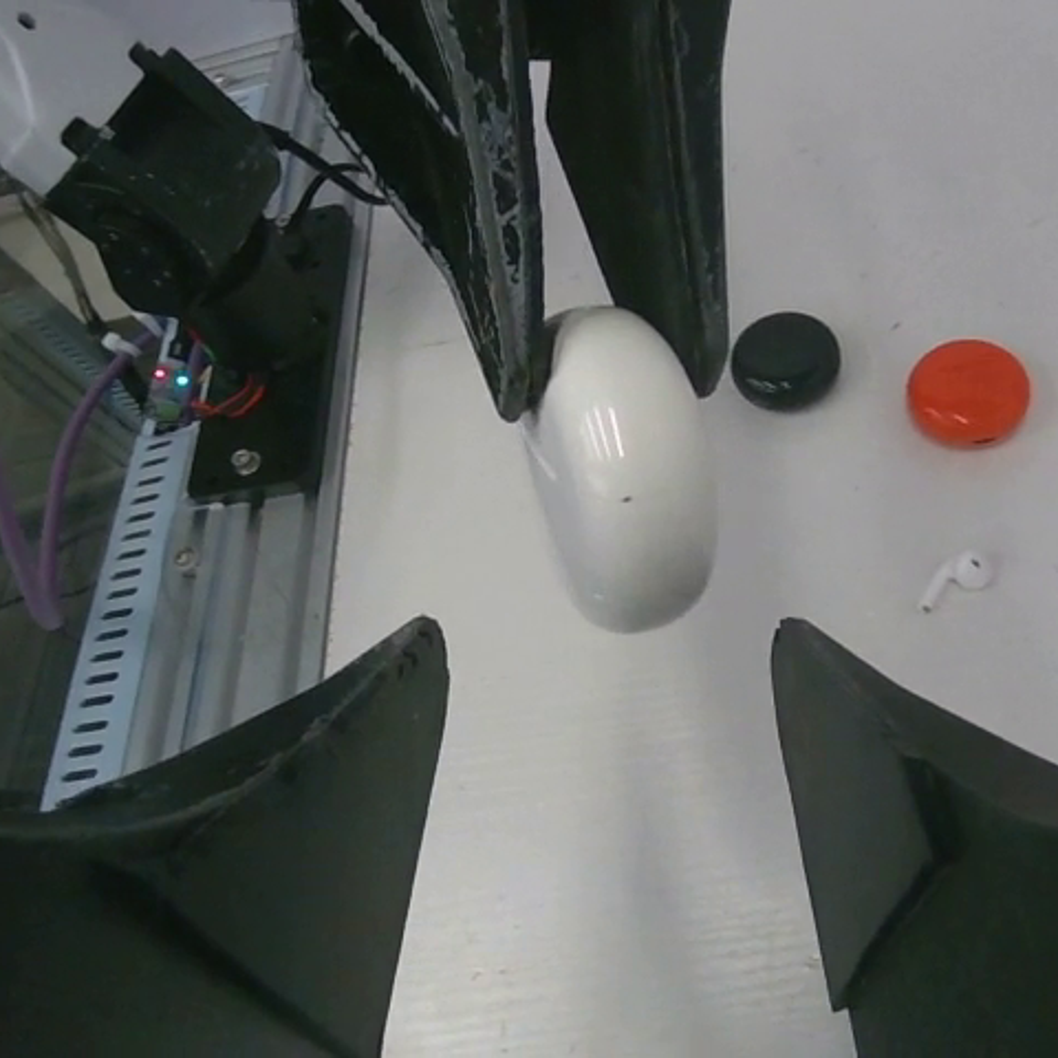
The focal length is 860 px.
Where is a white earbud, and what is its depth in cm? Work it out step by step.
Position in the image: (964, 571)
Edges: (927, 590), (987, 563)
Size in pixels = √((987 − 927)² + (590 − 563)²) = 66 px
True size ≈ 2.5 cm
Depth = focal length × true size ÷ size in pixels = 860 × 2.5 ÷ 66 = 32.6 cm
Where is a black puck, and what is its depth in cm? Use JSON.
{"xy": [787, 351], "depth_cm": 37.9}
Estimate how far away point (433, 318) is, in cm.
46.1
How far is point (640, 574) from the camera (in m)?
0.12
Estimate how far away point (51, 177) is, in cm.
33.4
